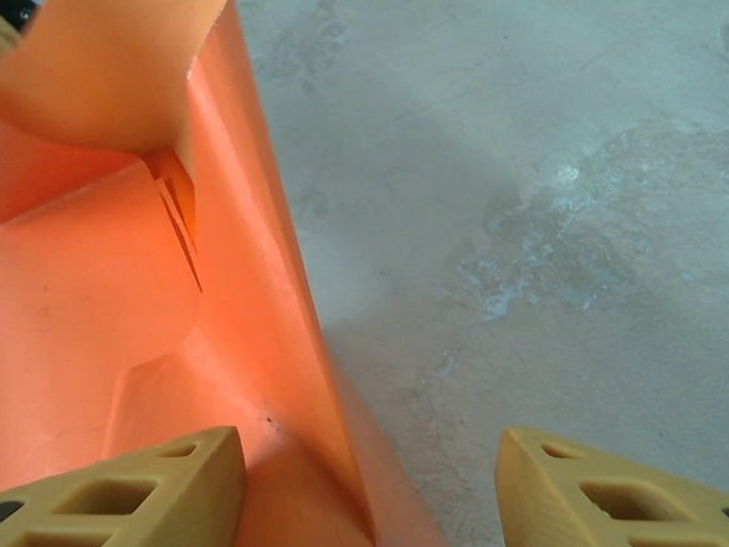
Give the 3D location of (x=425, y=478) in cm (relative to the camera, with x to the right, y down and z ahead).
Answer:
(2.8, 9.4, 22.3)

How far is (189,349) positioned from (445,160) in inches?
9.76

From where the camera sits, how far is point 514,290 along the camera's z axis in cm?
25.8

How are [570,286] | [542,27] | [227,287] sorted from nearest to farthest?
[227,287] → [570,286] → [542,27]

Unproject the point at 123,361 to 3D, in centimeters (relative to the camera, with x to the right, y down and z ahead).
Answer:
(-5.7, 2.1, 11.5)

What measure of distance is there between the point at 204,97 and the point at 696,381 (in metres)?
0.226

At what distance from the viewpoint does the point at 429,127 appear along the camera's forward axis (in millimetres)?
344

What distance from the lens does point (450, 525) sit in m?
0.210

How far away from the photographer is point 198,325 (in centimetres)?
11.4

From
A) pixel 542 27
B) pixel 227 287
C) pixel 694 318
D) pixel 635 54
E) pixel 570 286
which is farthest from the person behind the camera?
pixel 542 27

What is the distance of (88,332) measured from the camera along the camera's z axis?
122 millimetres

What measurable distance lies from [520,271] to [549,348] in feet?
0.151

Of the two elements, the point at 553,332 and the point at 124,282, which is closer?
the point at 124,282

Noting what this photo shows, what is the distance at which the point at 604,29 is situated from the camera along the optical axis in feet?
1.120

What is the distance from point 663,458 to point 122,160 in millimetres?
230

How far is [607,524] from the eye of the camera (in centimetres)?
6.0

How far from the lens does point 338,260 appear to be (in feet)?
1.006

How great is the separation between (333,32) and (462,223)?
0.266 metres

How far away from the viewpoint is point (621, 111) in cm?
29.8

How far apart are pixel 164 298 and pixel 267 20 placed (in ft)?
1.549

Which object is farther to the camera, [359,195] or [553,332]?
[359,195]

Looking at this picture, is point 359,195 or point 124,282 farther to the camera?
point 359,195

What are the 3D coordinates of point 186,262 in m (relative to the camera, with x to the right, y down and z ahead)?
(-0.045, -0.003, 0.125)
